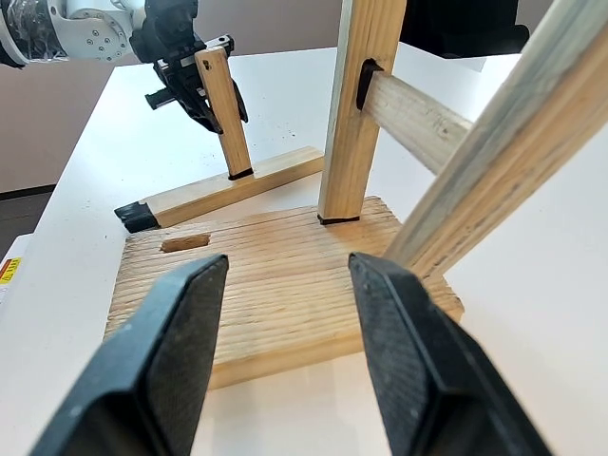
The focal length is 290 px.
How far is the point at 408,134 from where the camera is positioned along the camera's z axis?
0.134 meters

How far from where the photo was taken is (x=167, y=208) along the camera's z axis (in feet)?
0.896

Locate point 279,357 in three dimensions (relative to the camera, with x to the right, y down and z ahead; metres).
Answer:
(-0.011, 0.064, 0.164)

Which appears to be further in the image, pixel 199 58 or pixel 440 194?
pixel 199 58

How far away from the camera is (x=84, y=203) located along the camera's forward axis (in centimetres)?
31.2

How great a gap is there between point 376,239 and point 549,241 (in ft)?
0.485

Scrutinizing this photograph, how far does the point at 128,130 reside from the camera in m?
0.434

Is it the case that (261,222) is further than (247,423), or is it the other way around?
(261,222)

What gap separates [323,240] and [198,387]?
15.3cm

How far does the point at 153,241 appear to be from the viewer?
0.736 feet

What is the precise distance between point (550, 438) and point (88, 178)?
18.45 inches

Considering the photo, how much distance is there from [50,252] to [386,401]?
0.314m

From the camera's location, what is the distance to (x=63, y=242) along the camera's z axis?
0.270 meters

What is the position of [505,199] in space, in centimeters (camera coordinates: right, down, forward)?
(7.4, -1.6, 10.4)

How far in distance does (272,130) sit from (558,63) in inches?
14.33

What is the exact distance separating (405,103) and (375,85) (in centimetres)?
3.1

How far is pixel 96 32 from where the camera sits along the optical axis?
0.281 meters

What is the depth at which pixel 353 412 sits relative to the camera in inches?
6.25

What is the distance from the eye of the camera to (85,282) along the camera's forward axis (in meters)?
0.234

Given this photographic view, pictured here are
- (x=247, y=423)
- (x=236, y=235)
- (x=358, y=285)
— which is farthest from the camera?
(x=236, y=235)

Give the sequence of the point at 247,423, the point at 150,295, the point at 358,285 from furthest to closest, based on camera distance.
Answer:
the point at 247,423 > the point at 358,285 > the point at 150,295

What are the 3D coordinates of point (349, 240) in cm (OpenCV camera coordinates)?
(3.7, -0.3, 21.4)

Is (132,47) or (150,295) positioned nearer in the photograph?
(150,295)
